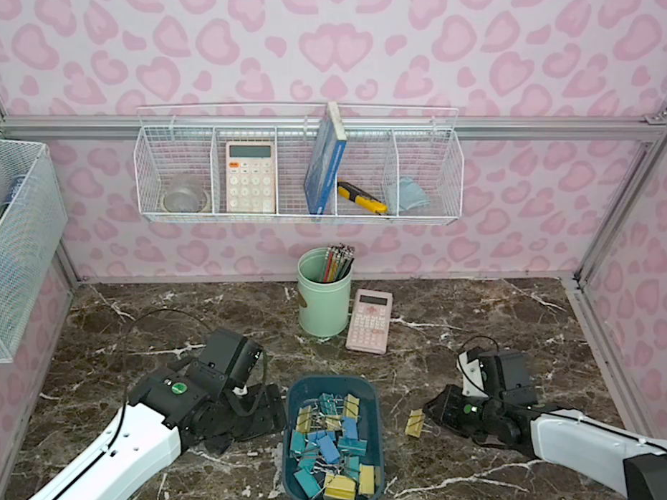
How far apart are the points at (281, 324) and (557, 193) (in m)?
0.633
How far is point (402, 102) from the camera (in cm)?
96.7
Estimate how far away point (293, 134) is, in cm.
96.4
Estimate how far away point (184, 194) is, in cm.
95.6
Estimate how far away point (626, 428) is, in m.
0.993
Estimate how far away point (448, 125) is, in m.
0.957
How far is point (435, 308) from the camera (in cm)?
118.0
